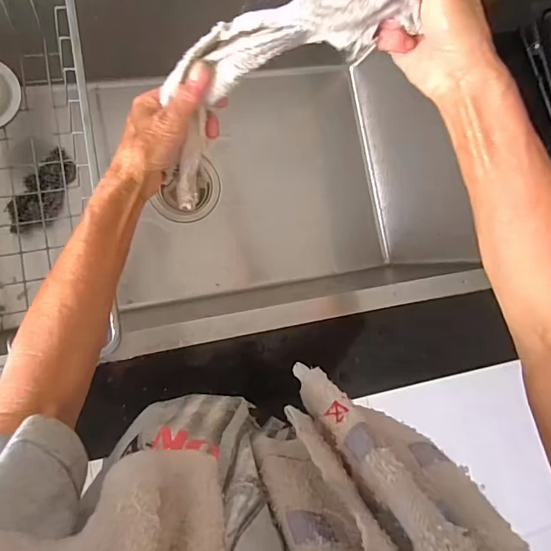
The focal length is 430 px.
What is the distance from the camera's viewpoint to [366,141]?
0.694 m

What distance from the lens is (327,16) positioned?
299 mm

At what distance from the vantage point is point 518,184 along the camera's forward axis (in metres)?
0.305

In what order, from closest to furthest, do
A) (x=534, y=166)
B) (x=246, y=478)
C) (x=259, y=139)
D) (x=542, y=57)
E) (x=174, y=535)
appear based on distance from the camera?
(x=174, y=535) < (x=246, y=478) < (x=534, y=166) < (x=542, y=57) < (x=259, y=139)

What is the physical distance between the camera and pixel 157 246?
0.886m

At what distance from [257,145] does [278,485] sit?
823 mm

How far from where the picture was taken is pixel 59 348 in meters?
0.301

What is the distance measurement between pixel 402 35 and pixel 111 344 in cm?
35.2

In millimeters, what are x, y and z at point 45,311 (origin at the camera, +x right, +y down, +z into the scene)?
(-170, 25, 302)

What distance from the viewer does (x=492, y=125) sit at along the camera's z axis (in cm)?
30.6

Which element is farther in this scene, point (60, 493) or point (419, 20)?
point (419, 20)

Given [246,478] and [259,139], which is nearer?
[246,478]

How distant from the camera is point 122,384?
0.535 metres

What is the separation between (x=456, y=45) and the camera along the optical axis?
29.8 centimetres

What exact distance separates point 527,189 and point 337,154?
61.2cm

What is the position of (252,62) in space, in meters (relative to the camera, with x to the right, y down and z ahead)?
(-0.019, -0.172, 0.331)

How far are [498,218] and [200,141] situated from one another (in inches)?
9.20

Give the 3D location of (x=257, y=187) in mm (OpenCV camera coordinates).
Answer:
(-47, -214, 1006)

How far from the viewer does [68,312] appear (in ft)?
1.001

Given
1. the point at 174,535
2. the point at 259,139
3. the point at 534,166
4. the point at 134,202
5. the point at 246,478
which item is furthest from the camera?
the point at 259,139

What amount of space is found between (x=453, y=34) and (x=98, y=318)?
328 mm

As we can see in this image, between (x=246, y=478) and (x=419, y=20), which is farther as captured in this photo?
(x=419, y=20)

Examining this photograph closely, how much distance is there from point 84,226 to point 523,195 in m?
0.310
